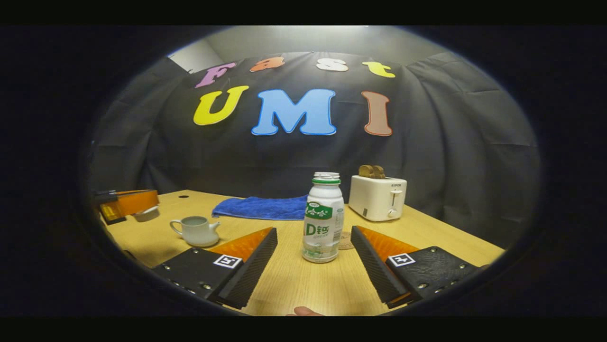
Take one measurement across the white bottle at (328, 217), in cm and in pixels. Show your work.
Actual size ≈ 6.1 cm
Edges: (304, 215), (344, 219)
Size in the image = √((344 - 304)² + (219 - 215)²) = 40 px
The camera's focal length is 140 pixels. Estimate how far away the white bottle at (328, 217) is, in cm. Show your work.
Distance = focal length × actual size / size in the image = 140 × 6.1 / 40 = 21.4 cm
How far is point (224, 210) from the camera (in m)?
0.41
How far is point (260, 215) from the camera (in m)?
0.42
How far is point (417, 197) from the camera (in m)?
0.60
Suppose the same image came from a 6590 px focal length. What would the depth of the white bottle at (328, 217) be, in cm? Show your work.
Distance = focal length × actual size / size in the image = 6590 × 6.1 / 40 = 1005.0 cm
